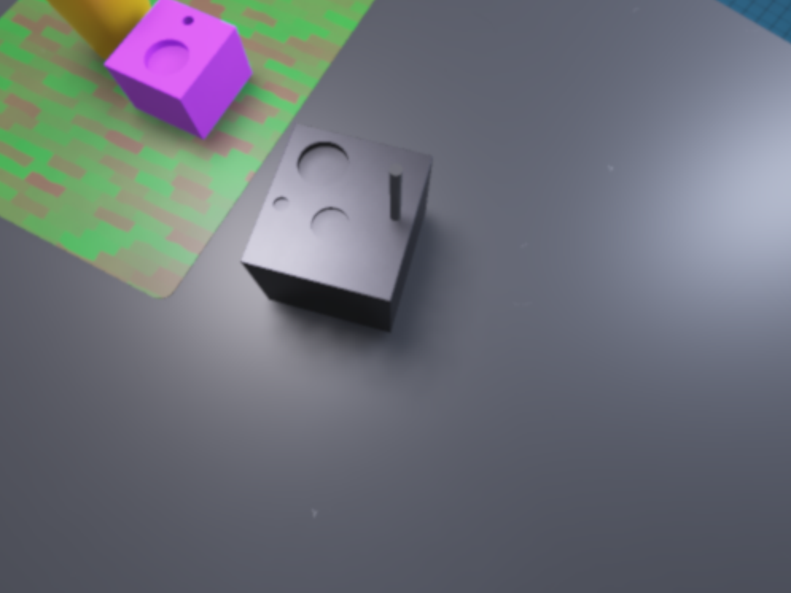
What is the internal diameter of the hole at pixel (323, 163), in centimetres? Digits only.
3
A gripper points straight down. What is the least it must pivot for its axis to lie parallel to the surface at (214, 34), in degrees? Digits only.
90
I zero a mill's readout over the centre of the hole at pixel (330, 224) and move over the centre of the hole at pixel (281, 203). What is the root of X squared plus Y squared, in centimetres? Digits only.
3
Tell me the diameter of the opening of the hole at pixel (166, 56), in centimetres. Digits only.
3
